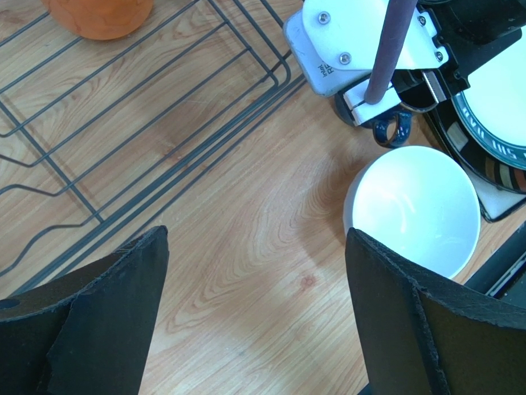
<question>answer left or right: which way must the small white bowl @ (x=411, y=201) move to be horizontally centred in the image?</question>
<answer>Left.</answer>
<question>With respect to the small white bowl @ (x=411, y=201), is the orange mug on the right or the left as seen in the photo?</question>
<answer>Left.</answer>
<question>To reach the orange mug, which vertical direction in the picture must the small white bowl @ (x=411, y=201) travel?</question>
<answer>Up.</answer>
<question>Is 0.086 metres of forward travel too little to carry the fingertips to the point where they line up with the small white bowl @ (x=411, y=201)? (yes/no)</question>
<answer>Yes.</answer>
